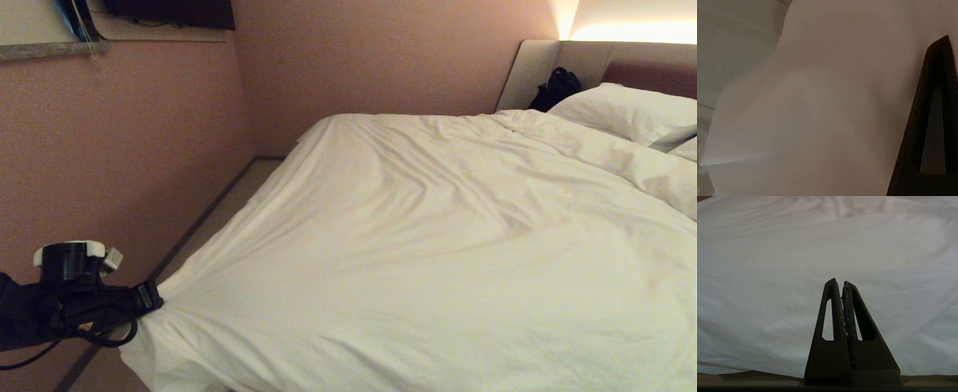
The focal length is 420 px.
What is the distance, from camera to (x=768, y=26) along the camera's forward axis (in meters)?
0.698

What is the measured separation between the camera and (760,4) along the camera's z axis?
0.694 meters

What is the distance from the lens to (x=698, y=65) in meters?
0.699

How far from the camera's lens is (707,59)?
2.294 feet
